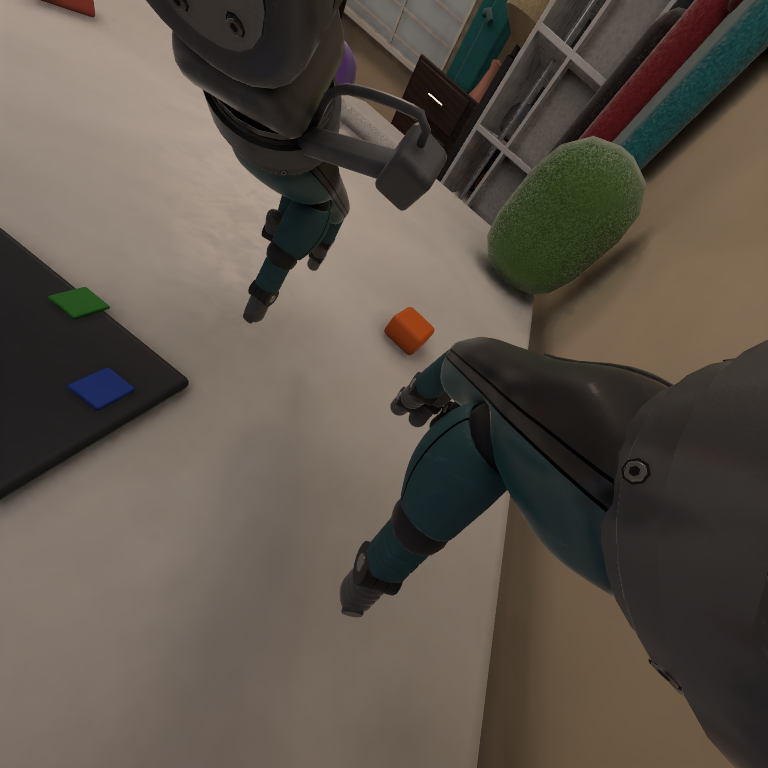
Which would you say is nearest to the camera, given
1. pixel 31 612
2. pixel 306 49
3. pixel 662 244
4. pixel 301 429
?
pixel 306 49

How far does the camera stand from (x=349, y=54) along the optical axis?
1092mm

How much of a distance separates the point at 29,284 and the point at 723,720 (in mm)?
405

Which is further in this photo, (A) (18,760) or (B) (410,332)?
(B) (410,332)

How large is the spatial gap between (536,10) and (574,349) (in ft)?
8.87

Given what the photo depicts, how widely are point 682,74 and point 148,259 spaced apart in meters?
1.61

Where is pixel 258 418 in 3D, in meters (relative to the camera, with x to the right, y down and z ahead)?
(-0.121, 0.033, 0.285)

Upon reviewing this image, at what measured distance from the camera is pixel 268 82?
0.11 m

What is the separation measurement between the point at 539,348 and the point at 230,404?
794mm

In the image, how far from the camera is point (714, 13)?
102.1 cm

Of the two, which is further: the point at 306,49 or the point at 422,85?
the point at 422,85

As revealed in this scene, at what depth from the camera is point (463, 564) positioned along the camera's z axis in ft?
1.00

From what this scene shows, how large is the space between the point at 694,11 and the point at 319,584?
2.05m

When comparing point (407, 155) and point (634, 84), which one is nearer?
point (407, 155)

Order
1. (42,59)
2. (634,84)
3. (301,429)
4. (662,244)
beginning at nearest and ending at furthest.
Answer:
(301,429)
(42,59)
(662,244)
(634,84)

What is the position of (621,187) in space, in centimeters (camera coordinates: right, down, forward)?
(52.8, -43.7, 65.6)

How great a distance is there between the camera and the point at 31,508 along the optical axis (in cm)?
18.1

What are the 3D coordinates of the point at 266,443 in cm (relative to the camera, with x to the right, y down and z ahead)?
(-11.0, 5.6, 27.5)

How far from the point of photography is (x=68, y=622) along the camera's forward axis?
6.48 inches

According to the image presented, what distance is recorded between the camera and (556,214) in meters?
0.71

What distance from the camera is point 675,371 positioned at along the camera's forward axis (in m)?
0.38

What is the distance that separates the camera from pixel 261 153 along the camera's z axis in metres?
0.14

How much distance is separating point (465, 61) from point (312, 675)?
14.334ft
